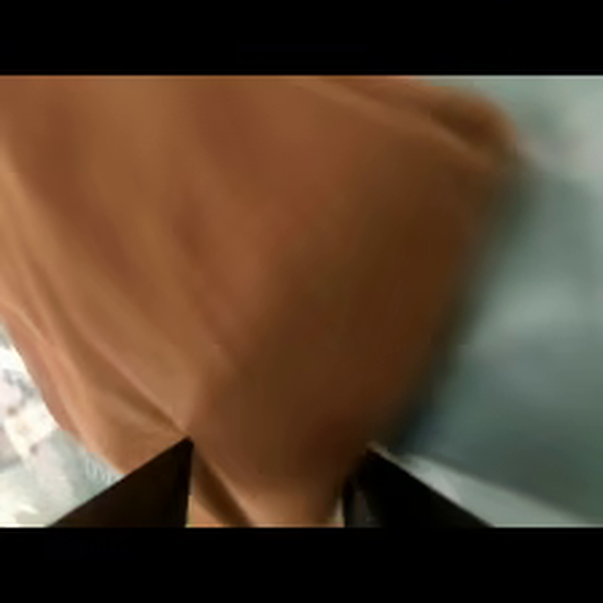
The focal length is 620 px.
The spot at [569, 372] is how far from the camera, in inches? Digits only.
=> 4.6
As seen in the photo, which lies farther from the camera: the spot at [496, 249] or the spot at [453, 450]?
=> spot at [453, 450]
how far away is the spot at [493, 485] from the camera in this shot
(in inches) Digits only.
=> 5.7
Measure the straight-line distance from the spot at [445, 340] to the spot at [585, 249]. (in inches) Digits only.
=> 1.5
What's the camera depth reading for the spot at [445, 340], in inches? Digits only.
=> 5.4
The spot at [555, 168] — depth, in inches? Digits only.
=> 4.1
